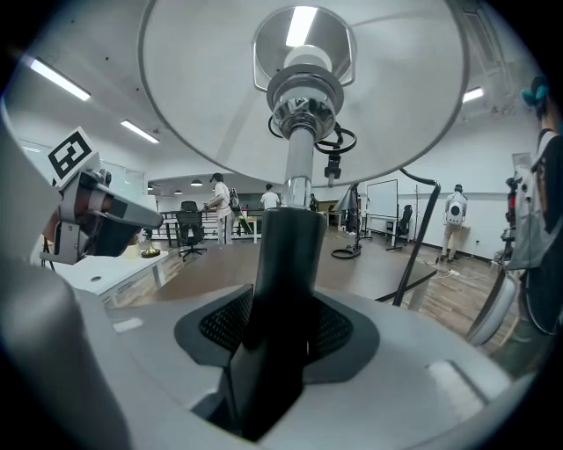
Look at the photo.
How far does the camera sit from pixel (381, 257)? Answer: It's 64.6 cm away.
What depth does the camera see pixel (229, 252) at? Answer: The depth is 79.6 cm.
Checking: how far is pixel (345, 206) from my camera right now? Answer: Roughly 71.0 cm from the viewpoint.
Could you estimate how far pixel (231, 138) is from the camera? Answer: The camera is 13.0 cm from pixel (231, 138).
